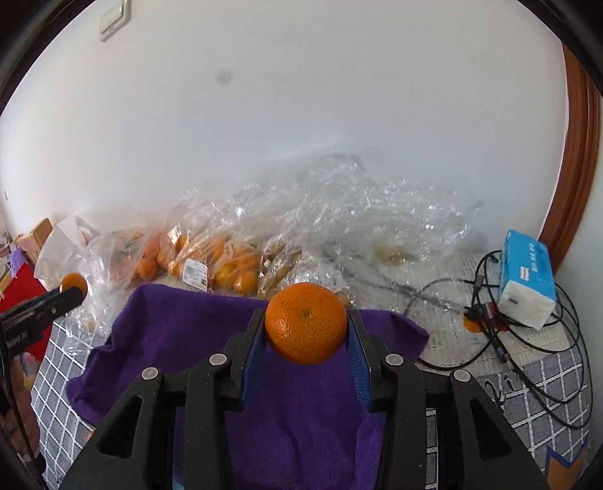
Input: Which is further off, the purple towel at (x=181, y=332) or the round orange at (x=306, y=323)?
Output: the purple towel
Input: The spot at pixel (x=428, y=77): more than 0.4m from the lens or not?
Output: No
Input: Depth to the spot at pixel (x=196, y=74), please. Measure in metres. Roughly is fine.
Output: 0.23m.
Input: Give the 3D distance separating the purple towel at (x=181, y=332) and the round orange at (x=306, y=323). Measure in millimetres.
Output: ~229mm
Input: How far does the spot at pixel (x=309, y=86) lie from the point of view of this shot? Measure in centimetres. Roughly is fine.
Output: That's 24cm.
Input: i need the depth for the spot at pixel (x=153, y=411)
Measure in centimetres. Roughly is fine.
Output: Roughly 5cm.
